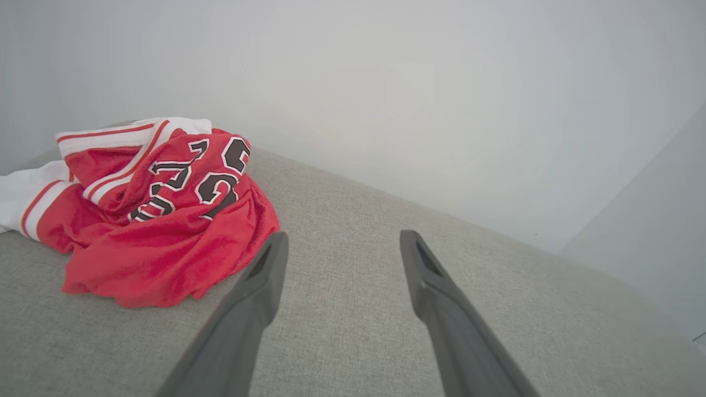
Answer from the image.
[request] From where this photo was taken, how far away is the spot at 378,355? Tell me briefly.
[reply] 0.22 m from the camera.
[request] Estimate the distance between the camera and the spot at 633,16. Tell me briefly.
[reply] Depth: 0.46 m.
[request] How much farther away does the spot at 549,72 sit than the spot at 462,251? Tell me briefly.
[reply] Close to 0.16 m.
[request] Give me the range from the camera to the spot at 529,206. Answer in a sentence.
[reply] I'd say 0.70 m.
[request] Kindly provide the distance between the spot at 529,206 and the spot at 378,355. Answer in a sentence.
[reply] I'd say 0.64 m.
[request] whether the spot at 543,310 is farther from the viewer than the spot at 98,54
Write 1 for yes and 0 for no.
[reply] 0
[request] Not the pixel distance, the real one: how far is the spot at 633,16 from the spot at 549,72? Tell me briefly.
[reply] Roughly 0.16 m.
